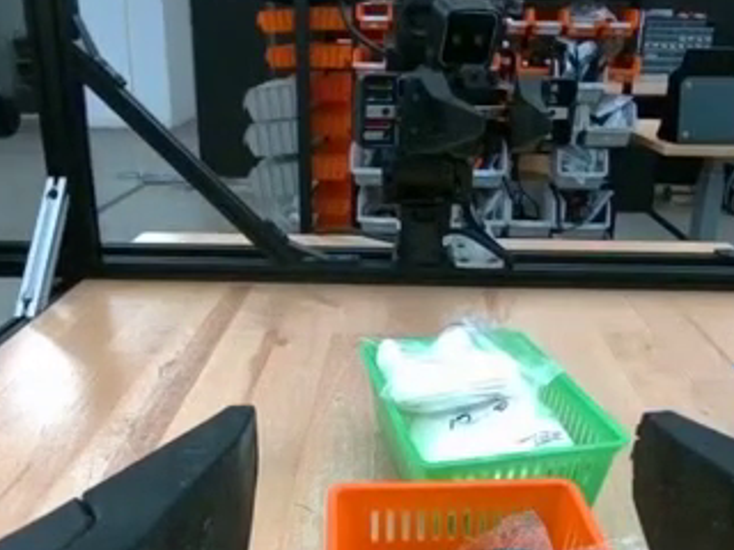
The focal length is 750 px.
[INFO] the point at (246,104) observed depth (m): 3.09
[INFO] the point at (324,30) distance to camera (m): 2.67
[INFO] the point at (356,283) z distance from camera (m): 0.80
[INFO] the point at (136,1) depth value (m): 4.46
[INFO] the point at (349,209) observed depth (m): 2.87
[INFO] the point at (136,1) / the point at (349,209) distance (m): 2.47
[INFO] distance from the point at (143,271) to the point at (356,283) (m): 0.23
